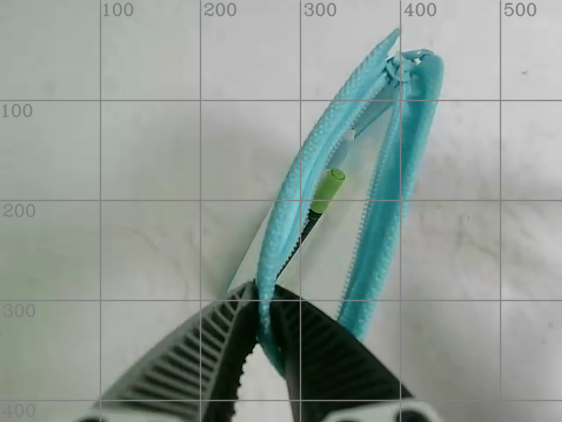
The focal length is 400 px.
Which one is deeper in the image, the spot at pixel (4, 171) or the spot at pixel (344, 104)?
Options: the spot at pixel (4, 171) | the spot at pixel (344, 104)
the spot at pixel (4, 171)
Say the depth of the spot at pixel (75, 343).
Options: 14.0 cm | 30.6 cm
30.6 cm
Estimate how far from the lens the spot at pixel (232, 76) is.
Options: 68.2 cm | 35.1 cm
35.1 cm
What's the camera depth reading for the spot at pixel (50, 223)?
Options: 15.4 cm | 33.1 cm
33.1 cm
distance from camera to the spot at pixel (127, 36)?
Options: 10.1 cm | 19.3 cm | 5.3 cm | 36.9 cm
36.9 cm
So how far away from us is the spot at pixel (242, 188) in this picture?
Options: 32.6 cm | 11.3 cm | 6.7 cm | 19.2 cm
32.6 cm
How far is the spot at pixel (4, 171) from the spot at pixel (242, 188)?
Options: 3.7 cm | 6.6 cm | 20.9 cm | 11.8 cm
20.9 cm
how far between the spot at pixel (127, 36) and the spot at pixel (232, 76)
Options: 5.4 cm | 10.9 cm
10.9 cm
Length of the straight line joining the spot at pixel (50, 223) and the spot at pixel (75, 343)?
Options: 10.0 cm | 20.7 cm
10.0 cm
